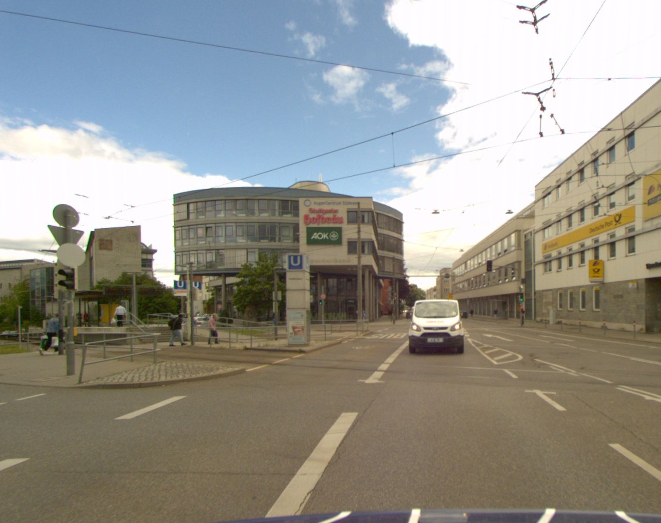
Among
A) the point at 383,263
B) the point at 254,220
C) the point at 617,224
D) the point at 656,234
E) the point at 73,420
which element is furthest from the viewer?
the point at 383,263

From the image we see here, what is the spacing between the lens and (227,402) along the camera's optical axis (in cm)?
765

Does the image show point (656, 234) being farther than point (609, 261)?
No

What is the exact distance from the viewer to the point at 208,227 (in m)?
59.1

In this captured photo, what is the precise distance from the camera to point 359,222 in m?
43.6

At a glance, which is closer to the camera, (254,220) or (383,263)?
(254,220)

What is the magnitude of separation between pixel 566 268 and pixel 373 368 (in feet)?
97.7

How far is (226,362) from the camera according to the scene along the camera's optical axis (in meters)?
13.7

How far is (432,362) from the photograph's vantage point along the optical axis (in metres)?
11.7

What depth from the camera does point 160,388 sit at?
8972mm

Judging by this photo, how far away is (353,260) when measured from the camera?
152 ft

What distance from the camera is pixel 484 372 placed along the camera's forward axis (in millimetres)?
9343

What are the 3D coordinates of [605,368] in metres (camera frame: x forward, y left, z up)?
(9.28, -7.51, -2.86)

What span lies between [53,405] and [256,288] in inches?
1543

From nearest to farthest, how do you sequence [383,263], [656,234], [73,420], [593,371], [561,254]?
[73,420]
[593,371]
[656,234]
[561,254]
[383,263]

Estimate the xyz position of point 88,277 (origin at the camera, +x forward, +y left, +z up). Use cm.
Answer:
(9239, 4638, -396)

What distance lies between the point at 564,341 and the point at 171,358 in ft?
58.6

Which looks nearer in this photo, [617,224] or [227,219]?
[617,224]

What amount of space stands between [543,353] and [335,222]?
35.4 meters

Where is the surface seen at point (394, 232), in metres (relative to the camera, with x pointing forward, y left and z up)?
(64.81, -10.83, 4.70)

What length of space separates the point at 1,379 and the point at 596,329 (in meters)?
30.5

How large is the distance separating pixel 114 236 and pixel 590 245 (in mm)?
76070

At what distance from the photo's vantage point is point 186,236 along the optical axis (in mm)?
62998
